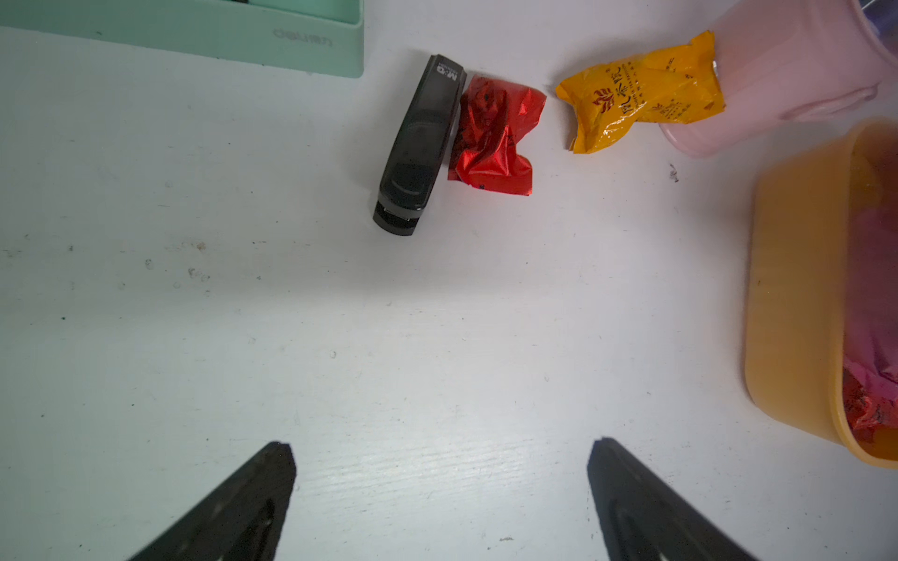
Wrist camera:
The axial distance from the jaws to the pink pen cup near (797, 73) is 16.4cm.
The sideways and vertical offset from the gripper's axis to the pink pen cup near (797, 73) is 21.9cm right and 10.6cm up.
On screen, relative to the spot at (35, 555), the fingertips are higher.
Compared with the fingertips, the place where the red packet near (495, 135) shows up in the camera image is higher.
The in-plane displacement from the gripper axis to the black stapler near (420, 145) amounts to 1.4cm left and 7.0cm up.
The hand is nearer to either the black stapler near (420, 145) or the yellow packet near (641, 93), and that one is the black stapler.
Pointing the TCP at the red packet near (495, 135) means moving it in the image up.
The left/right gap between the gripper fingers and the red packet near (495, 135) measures 3.1cm right.
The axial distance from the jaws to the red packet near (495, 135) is 15.0cm.
